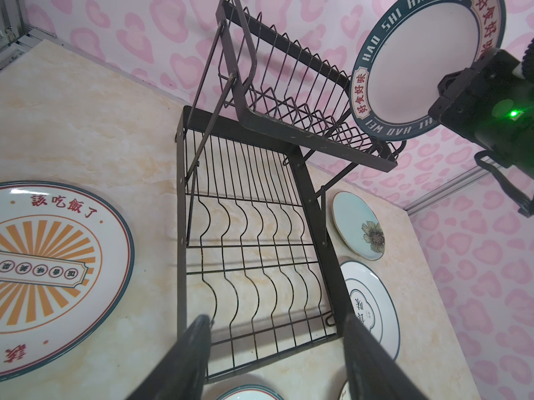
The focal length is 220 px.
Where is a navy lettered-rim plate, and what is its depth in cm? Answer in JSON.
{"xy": [445, 32], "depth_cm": 29.7}
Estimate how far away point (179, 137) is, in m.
0.436
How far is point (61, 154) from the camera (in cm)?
33.3
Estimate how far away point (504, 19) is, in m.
0.262
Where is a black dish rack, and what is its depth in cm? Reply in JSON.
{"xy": [258, 264], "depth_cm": 40.9}
